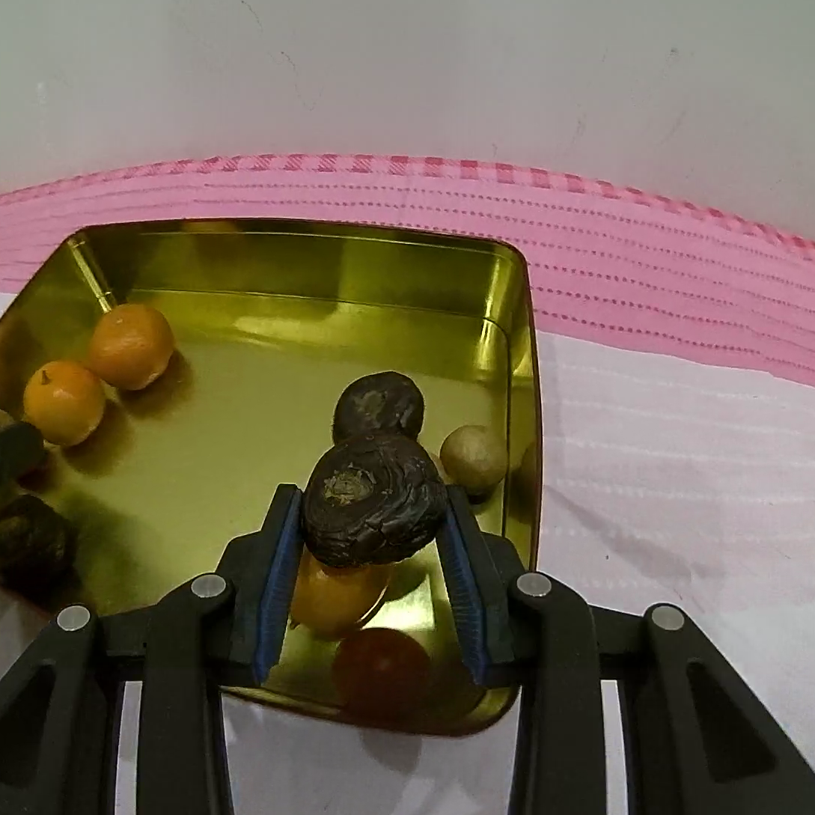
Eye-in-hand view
Test: the dark wrinkled fruit near (373, 492) width greater than 2.3 cm?
[A] No [B] Yes
B
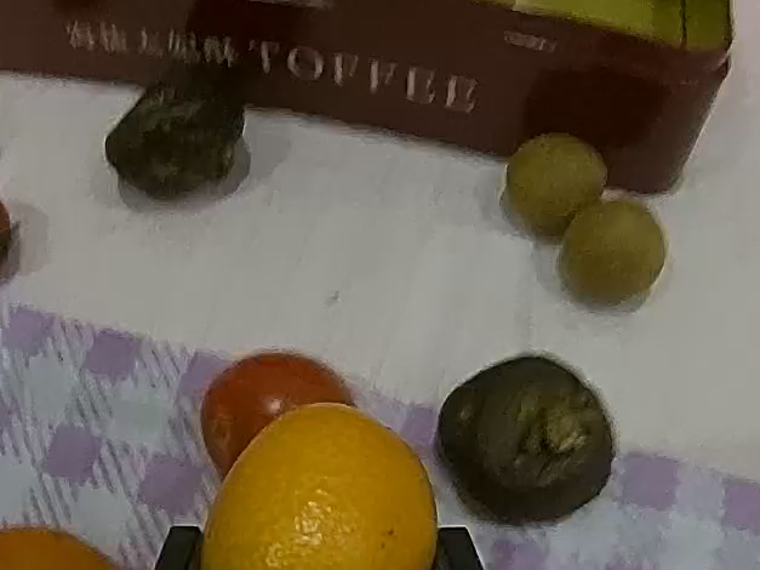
Test: the dark fruit near (525, 440) width greater than 2.2 cm?
[A] No [B] Yes
B
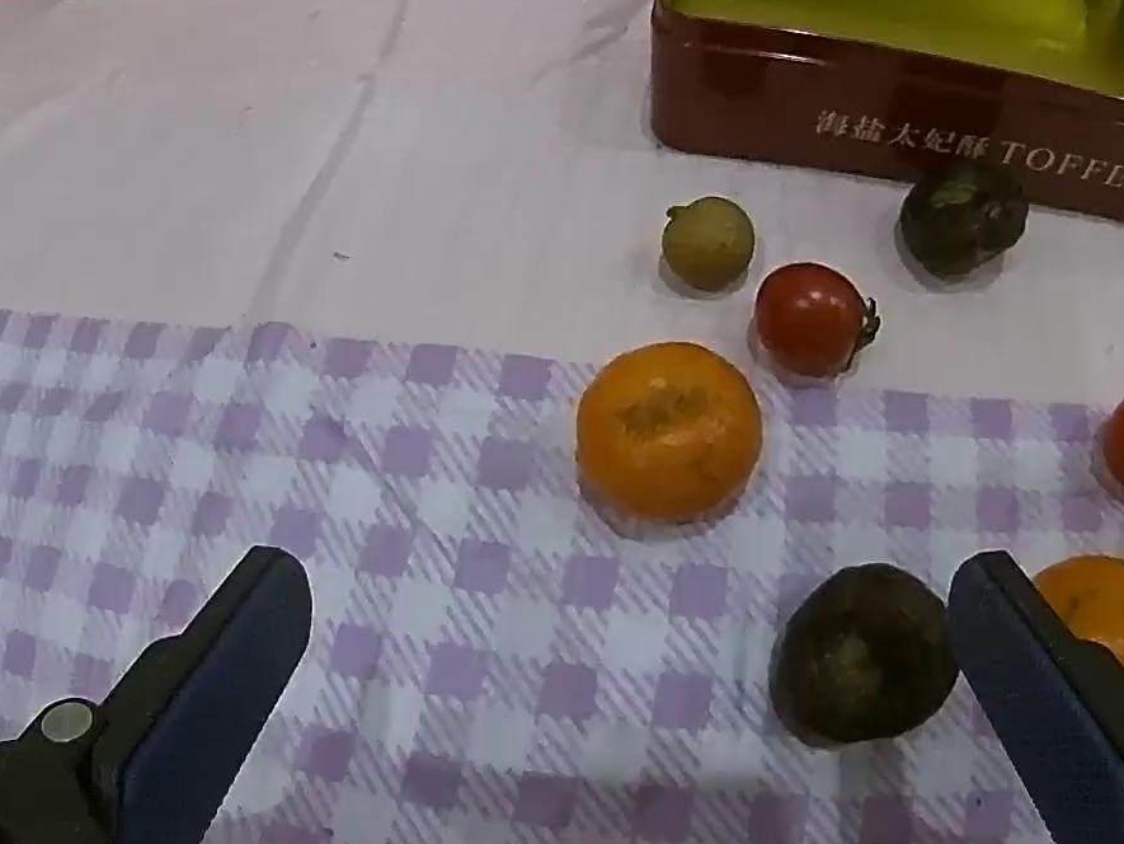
Test: the large orange near (669, 428) width greater than 7 cm?
[A] No [B] Yes
A
